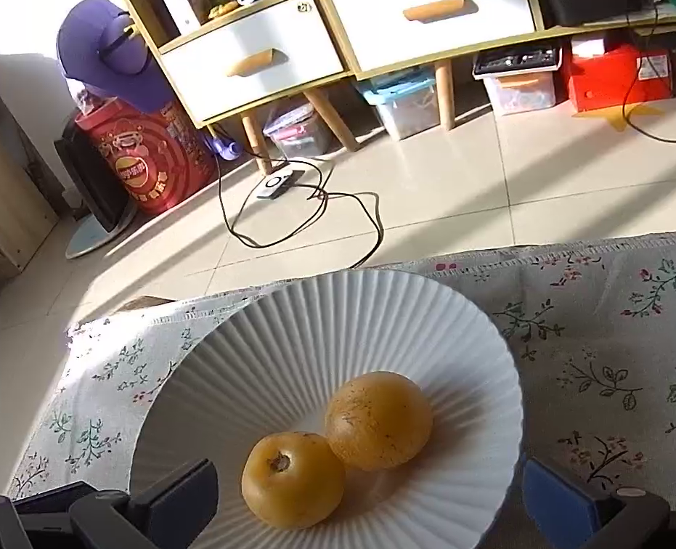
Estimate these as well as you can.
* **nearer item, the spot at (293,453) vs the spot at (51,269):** The spot at (293,453)
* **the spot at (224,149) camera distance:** 124.3 cm
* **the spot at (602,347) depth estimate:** 25.6 cm
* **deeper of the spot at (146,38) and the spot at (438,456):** The spot at (146,38)
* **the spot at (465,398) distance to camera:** 24.1 cm
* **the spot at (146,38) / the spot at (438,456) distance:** 110.4 cm
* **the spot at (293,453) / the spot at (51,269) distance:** 151.5 cm
